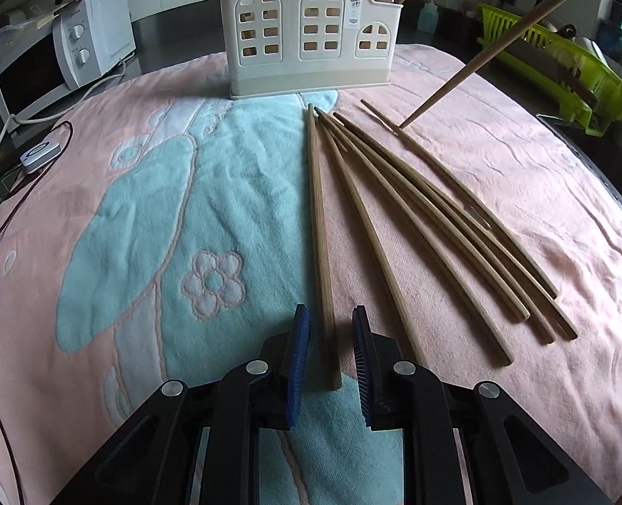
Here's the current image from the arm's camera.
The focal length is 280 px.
Prompt: At which pixel can you see the cream utensil holder, and how far away, in centimeters? It may not be in the frame, in which case answer "NOT_FOUND".
Response: (x=306, y=32), 22 centimetres

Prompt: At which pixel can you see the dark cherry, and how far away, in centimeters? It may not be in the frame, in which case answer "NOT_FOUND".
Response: NOT_FOUND

